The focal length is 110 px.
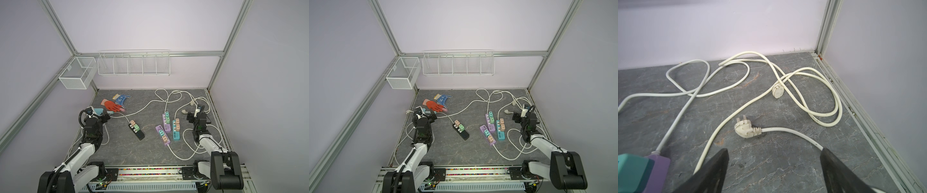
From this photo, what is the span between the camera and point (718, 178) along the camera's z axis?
0.084 m

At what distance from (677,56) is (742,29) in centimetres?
27.4

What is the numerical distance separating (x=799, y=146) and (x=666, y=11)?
52.4 centimetres

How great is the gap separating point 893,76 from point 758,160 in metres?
0.329

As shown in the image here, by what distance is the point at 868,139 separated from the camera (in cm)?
22.9

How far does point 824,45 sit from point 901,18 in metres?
0.242

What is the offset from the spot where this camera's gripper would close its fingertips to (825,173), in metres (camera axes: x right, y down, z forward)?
(0.046, 0.016, 0.001)

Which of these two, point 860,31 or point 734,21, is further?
point 734,21

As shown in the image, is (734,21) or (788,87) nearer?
(788,87)

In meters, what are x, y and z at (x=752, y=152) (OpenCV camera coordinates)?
(-0.042, 0.111, 0.217)

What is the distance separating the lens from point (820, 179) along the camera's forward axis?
18.8cm

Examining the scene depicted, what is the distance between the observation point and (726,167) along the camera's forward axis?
0.322 ft

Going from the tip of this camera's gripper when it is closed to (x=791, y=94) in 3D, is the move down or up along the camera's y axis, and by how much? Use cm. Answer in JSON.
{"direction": "up", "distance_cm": 4.7}

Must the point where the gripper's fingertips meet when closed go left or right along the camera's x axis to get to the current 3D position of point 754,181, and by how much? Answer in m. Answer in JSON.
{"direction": "left", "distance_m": 0.032}

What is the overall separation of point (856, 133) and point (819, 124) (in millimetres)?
78

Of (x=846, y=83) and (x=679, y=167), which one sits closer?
(x=679, y=167)

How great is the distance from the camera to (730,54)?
446mm

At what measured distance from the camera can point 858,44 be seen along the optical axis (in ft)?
1.012

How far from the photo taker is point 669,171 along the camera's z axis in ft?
0.652

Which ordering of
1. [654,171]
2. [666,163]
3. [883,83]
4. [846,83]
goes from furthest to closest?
1. [846,83]
2. [883,83]
3. [666,163]
4. [654,171]

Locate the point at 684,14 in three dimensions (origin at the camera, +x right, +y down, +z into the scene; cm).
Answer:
(-28.5, -23.4, 34.6)

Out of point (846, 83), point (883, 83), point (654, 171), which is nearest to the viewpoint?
point (654, 171)

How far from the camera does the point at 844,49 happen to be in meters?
0.361

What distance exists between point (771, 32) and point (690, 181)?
1.467ft

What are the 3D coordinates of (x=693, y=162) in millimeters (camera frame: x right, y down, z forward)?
(-154, 125, 207)

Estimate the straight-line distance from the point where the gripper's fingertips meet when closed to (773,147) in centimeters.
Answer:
13.8

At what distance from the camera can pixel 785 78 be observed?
334 mm
